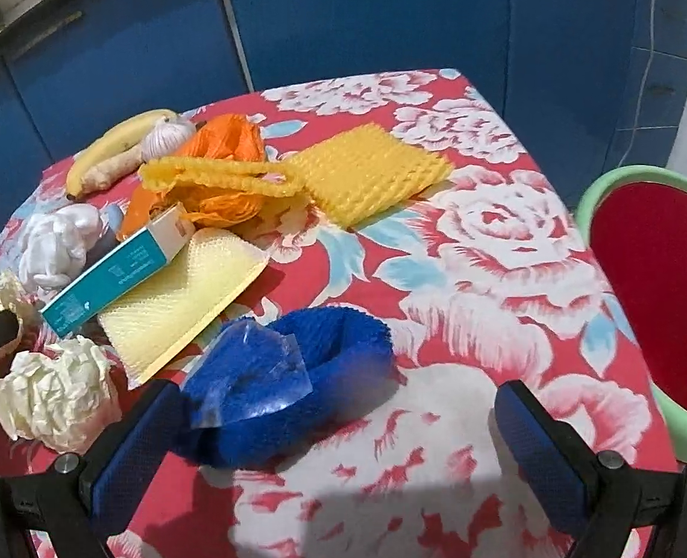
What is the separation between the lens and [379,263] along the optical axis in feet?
0.600

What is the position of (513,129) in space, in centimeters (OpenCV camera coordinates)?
(35.2, -31.0, 66.6)

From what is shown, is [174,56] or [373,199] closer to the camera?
[373,199]

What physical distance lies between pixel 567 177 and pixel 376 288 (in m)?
0.880

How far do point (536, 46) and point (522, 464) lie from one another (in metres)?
0.731

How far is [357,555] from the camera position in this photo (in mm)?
99

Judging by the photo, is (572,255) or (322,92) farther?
(322,92)

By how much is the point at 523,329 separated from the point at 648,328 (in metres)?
0.313

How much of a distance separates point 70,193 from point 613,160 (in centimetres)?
115.4

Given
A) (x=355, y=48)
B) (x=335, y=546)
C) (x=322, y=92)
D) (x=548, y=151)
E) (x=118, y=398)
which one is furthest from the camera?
(x=548, y=151)

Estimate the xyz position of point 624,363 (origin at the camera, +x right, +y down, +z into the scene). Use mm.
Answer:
(123, 37, 124)

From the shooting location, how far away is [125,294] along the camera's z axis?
0.158m

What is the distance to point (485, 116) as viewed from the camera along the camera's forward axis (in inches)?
10.63

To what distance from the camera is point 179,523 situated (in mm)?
110

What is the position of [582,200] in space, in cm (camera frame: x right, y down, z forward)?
(16.7, -5.5, 21.6)

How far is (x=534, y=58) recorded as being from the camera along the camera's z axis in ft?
1.797

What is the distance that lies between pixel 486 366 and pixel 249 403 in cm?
9.2

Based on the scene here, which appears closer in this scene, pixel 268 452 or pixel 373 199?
pixel 268 452

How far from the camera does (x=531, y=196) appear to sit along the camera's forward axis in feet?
0.655

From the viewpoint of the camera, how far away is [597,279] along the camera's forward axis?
0.506 ft

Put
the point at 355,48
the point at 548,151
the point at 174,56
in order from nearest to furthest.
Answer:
the point at 174,56 < the point at 355,48 < the point at 548,151

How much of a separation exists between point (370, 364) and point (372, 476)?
0.041 m

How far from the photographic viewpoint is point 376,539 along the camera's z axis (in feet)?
0.336
